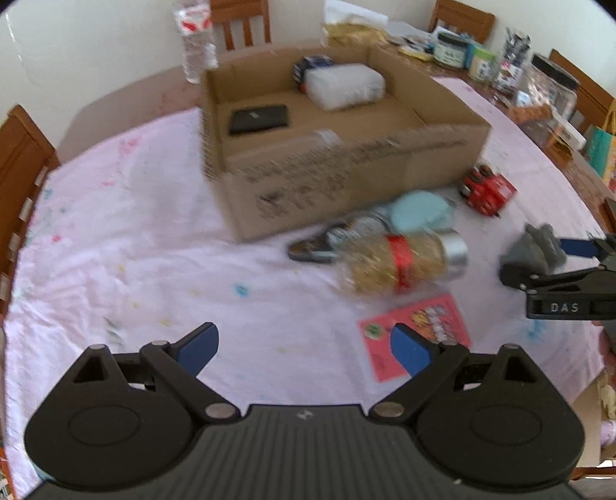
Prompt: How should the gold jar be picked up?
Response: Grip its sides gently and keep it from rolling

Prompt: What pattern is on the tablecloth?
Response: Small purple flowers

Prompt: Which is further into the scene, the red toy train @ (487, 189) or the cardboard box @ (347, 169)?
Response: The red toy train

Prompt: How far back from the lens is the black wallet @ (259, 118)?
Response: 29.1 centimetres

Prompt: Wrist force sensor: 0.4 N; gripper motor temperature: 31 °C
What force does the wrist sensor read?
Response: 0.4 N

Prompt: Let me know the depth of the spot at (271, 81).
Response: 33.6 centimetres

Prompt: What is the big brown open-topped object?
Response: It is a cardboard box.

